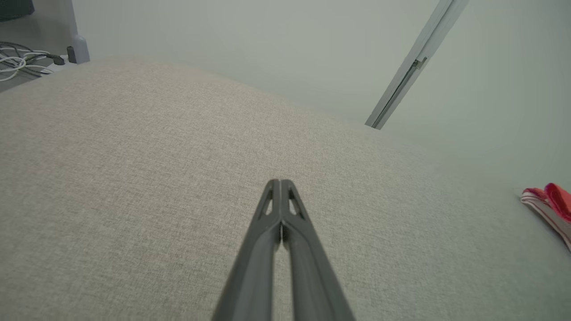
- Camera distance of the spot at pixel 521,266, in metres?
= 0.248
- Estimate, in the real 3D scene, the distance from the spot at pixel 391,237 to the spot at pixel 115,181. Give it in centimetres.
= 25.5
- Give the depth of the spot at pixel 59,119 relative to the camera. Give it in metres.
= 0.209
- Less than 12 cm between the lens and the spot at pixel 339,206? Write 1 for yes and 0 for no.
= 0
